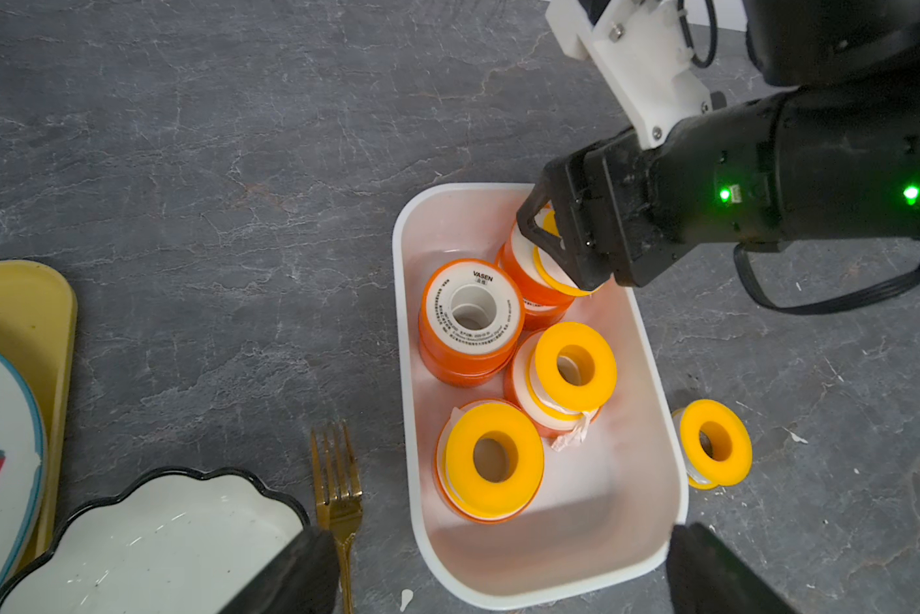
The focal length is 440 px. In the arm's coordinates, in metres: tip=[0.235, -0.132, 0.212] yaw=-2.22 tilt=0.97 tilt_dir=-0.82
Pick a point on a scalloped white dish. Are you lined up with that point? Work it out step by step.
Scalloped white dish: at (149, 564)
Spot straight below the gripper: (430, 539)
Gap right in the image ≈ -0.143 m
Gap up in the image ≈ -0.012 m
Image right, in the arm's axes = (cos(yaw), sin(yaw)) = (cos(-2.22), sin(-2.22)) = (-0.605, -0.797)
Image up, in the arm's axes = (-sin(yaw), cos(yaw)) = (0.797, -0.605)
Move = gap right · image right + gap up · image up = -0.143 · (-0.605, -0.797) + (-0.012) · (0.797, -0.605) = (0.077, 0.121) m
Goal = tip + move = (0.235, -0.132) + (0.077, 0.121) = (0.312, -0.011) m
Distance to move = √(0.077² + 0.121²) = 0.143 m
Lined up (within 0.02 m)? 0.143 ≥ 0.02, so no
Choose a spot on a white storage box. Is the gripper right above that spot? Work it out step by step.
White storage box: at (556, 584)
Spot straight below the gripper: (430, 539)
Gap right in the image ≈ 0.067 m
Gap up in the image ≈ -0.019 m
Image right, in the arm's axes = (cos(yaw), sin(yaw)) = (cos(-2.22), sin(-2.22)) = (-0.605, -0.797)
Image up, in the arm's axes = (-sin(yaw), cos(yaw)) = (0.797, -0.605)
Move = gap right · image right + gap up · image up = 0.067 · (-0.605, -0.797) + (-0.019) · (0.797, -0.605) = (-0.056, -0.042) m
Goal = tip + move = (0.235, -0.132) + (-0.056, -0.042) = (0.179, -0.174) m
Distance to move = √((-0.056)² + (-0.042)²) = 0.070 m
Lined up (within 0.02 m)? 0.070 ≥ 0.02, so no
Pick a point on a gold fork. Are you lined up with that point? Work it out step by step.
Gold fork: at (340, 496)
Spot straight below the gripper: (430, 539)
Gap right in the image ≈ -0.051 m
Gap up in the image ≈ 0.023 m
Image right, in the arm's axes = (cos(yaw), sin(yaw)) = (cos(-2.22), sin(-2.22)) = (-0.605, -0.797)
Image up, in the arm's axes = (-sin(yaw), cos(yaw)) = (0.797, -0.605)
Move = gap right · image right + gap up · image up = -0.051 · (-0.605, -0.797) + 0.023 · (0.797, -0.605) = (0.049, 0.027) m
Goal = tip + move = (0.235, -0.132) + (0.049, 0.027) = (0.284, -0.105) m
Distance to move = √(0.049² + 0.027²) = 0.056 m
Lined up (within 0.02 m)? 0.056 ≥ 0.02, so no
